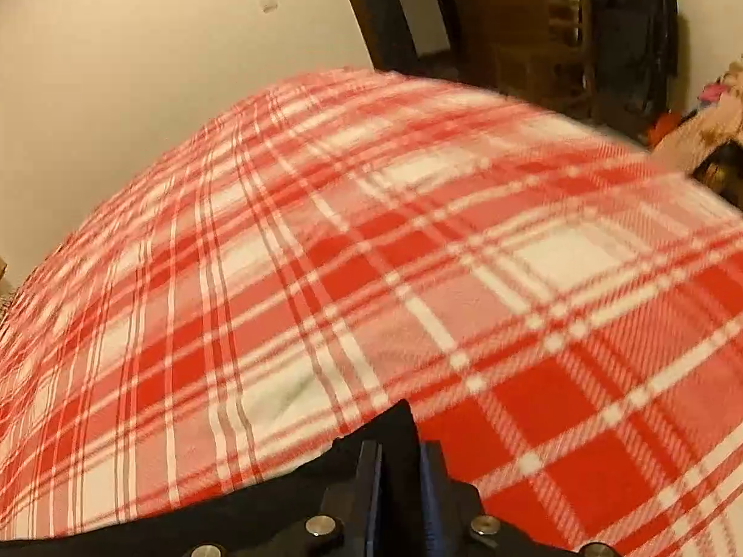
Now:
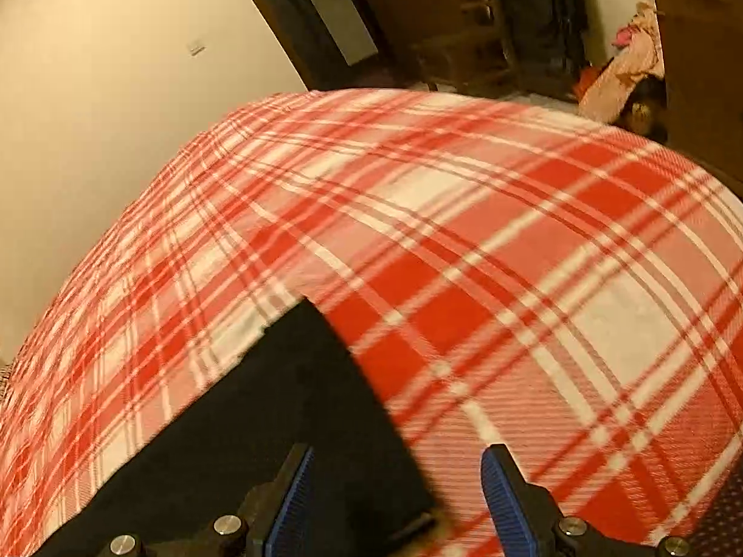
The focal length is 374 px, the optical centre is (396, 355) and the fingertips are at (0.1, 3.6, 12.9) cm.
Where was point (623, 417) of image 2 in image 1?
out of view
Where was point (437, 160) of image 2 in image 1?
[580, 216]
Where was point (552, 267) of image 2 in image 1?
[721, 435]
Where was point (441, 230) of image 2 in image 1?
[599, 337]
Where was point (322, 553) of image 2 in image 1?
out of view
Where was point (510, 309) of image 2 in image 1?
[672, 486]
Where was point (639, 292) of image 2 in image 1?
out of view
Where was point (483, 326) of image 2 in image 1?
[641, 506]
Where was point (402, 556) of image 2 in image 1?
out of view
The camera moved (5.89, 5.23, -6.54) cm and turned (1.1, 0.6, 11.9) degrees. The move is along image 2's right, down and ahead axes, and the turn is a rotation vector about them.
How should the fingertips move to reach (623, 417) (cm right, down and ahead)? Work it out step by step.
Match in image 1: out of view, so can't triangulate
Depth by eye ≈ 13.5 cm
Right of the camera ≈ 9.5 cm
Down from the camera ≈ 2.6 cm
From the fingertips = (right, down, depth) − fingertips = (9.5, 2.6, 13.5) − (0.1, 3.6, 12.9) = (9.4, -1.0, 0.6) cm
Between the fingers? no
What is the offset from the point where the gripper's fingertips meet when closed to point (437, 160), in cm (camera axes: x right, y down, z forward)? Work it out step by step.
Match in image 1: (580, 216)
Lens distortion: too large to triangulate
Depth by eye ≈ 26.9 cm
Right of the camera ≈ 3.2 cm
Down from the camera ≈ -15.6 cm
From the fingertips = (right, down, depth) − fingertips = (3.2, -15.6, 26.9) − (0.1, 3.6, 12.9) = (3.1, -19.2, 14.0) cm
Between the fingers? no
